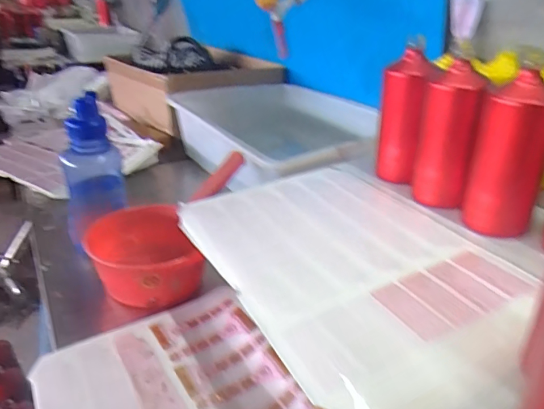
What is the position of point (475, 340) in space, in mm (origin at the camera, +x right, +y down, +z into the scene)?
(180, 120, 385)

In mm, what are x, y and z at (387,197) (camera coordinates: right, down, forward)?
(174, -11, 659)

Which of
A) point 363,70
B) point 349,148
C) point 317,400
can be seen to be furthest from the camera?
point 363,70

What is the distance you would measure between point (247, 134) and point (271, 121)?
89mm

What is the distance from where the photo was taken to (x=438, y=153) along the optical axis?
0.601 meters

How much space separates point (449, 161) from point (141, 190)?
0.721m

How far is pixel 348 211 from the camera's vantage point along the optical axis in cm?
61.3

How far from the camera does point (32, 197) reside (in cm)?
90.3

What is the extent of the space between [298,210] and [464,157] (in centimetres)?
23.2

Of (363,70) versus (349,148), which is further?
(363,70)

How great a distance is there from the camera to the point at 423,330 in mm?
400

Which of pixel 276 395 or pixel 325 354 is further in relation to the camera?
pixel 276 395

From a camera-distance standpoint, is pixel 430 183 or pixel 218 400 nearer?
pixel 218 400

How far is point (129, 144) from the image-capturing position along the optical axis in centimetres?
108.9

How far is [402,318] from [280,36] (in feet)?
2.892

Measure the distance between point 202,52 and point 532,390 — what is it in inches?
61.49

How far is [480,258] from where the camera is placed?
501 mm

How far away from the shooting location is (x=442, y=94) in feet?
1.865

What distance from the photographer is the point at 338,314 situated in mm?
416

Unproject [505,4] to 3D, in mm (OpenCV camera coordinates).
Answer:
(394, -338, 738)

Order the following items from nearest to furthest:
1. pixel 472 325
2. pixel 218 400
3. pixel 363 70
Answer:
pixel 472 325, pixel 218 400, pixel 363 70

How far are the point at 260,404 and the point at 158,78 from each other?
1021mm

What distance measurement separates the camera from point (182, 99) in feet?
3.955
